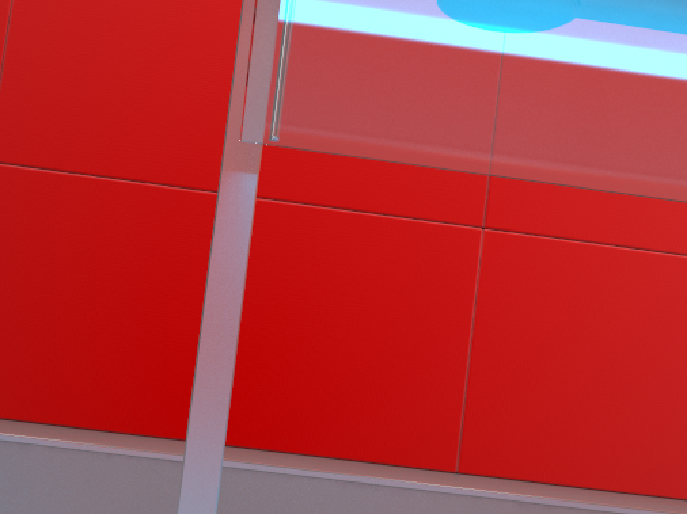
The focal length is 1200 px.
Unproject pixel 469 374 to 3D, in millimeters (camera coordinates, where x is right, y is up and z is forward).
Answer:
(253, -239, 2424)

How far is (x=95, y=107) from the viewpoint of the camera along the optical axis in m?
2.41

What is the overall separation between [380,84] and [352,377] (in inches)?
72.6

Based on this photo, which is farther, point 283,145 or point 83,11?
point 83,11

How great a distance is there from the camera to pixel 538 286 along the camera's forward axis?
2462 mm

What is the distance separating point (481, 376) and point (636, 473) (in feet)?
1.22

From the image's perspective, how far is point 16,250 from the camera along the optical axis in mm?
2355

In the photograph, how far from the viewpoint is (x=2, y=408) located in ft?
7.59

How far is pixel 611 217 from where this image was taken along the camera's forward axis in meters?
2.50

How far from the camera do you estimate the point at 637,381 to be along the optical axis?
8.07 feet

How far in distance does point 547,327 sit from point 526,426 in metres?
0.21

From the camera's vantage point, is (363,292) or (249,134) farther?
(363,292)

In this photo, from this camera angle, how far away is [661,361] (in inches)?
97.3

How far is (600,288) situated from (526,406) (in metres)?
0.29

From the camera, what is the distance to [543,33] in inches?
19.1

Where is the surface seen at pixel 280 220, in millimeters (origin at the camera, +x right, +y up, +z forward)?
(-127, 73, 2422)

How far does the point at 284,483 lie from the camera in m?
1.57

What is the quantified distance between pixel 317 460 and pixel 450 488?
23.2 inches

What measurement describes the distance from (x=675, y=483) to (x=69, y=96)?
1447 millimetres

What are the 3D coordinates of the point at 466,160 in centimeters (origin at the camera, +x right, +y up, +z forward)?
(7, 6, 71)

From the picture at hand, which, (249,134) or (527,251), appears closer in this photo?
(249,134)
